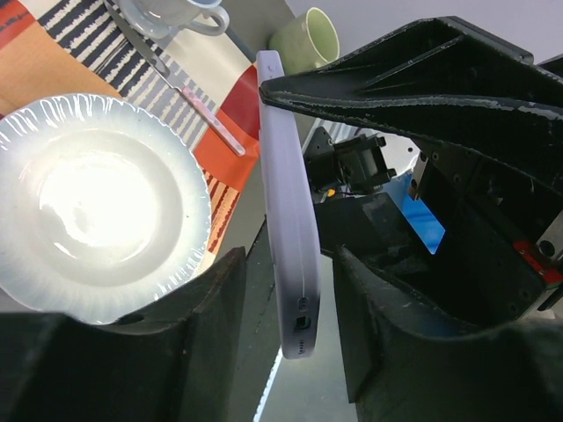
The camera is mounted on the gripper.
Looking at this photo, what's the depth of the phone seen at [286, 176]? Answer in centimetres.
10.7 centimetres
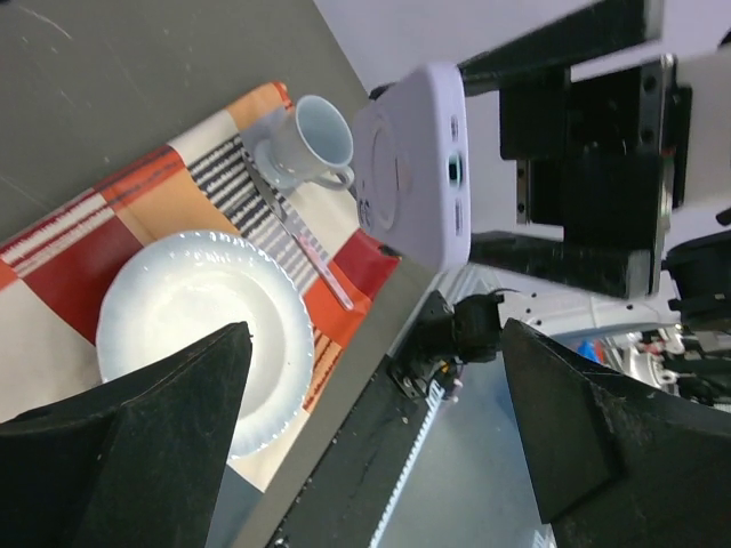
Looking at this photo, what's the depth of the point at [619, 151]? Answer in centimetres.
19.4 centimetres
